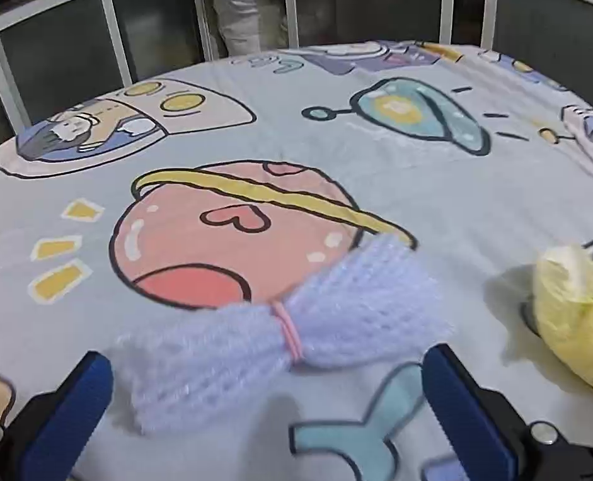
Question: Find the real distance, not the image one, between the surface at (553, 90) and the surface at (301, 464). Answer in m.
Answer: The actual distance between the surface at (553, 90) and the surface at (301, 464) is close to 0.564 m.

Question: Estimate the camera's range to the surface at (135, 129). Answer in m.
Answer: The surface at (135, 129) has a depth from the camera of 0.346 m.

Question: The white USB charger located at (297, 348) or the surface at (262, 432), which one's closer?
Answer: I can't spot any white USB charger.

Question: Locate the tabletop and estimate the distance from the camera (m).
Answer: (394, 194), 0.260 m

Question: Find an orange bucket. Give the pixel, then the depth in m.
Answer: This photo doesn't show any orange bucket.

